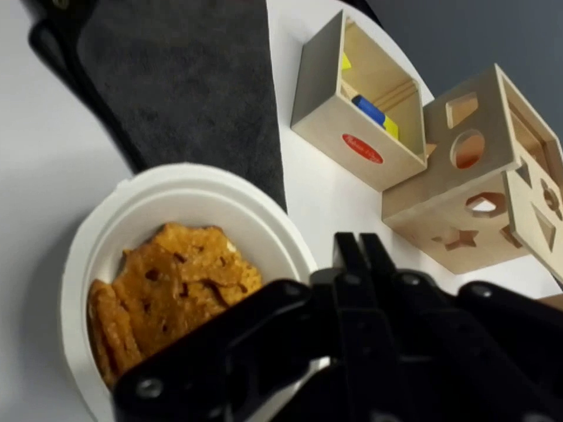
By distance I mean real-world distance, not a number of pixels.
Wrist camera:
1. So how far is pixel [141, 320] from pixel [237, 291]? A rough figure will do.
~0.06 meters.
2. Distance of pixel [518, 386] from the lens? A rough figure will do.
~0.08 meters.
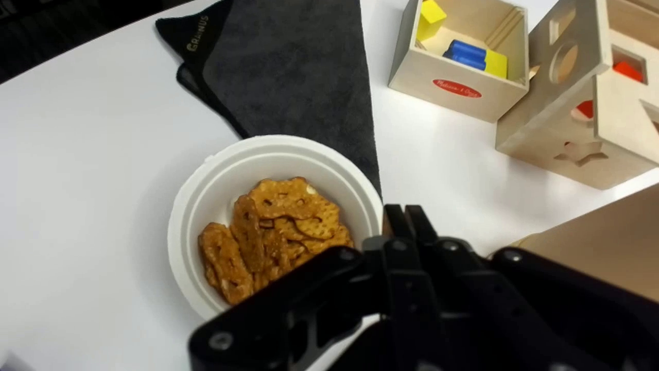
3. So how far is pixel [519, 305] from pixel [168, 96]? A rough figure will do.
~0.35 meters.
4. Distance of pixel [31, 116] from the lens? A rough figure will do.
~0.32 meters.
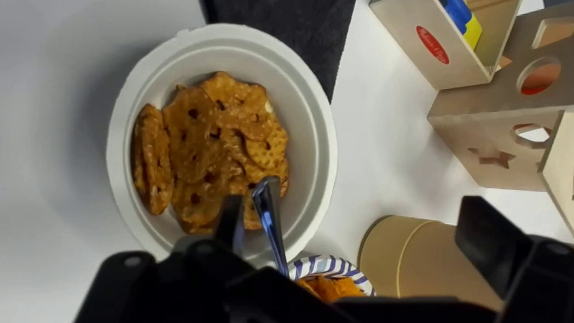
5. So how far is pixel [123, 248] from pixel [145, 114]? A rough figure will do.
~0.09 meters.
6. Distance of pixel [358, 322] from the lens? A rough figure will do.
~0.08 meters.
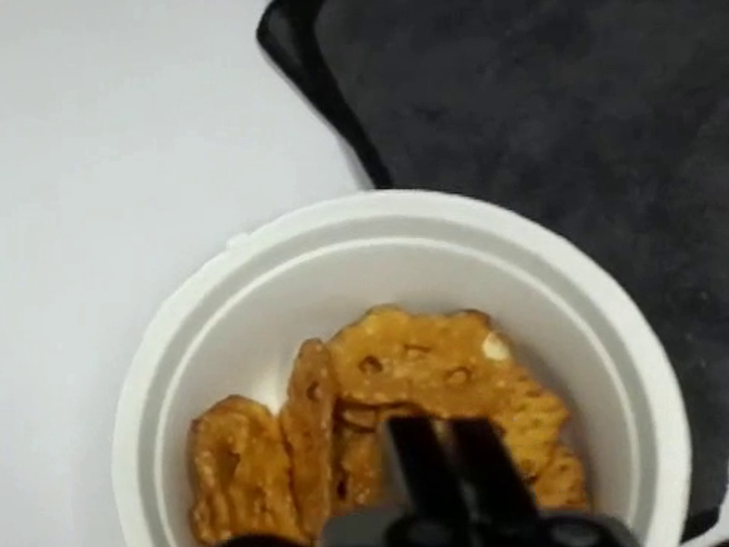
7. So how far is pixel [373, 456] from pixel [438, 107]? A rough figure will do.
~0.15 meters.
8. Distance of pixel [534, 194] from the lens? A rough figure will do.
~0.39 meters.
